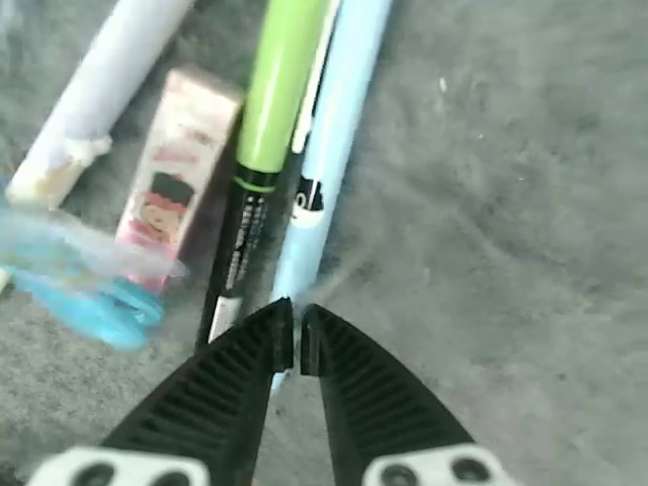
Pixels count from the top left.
Question: Quick one: the surface at [314, 397] or the surface at [38, 28], which is farther out from the camera?
Answer: The surface at [314, 397].

Question: I need to know which of the surface at [243, 366] and the surface at [224, 269] is farther from the camera.
Answer: The surface at [224, 269].

Question: Find the distance between the surface at [625, 90] and the camera.
Answer: ~11.3 centimetres.

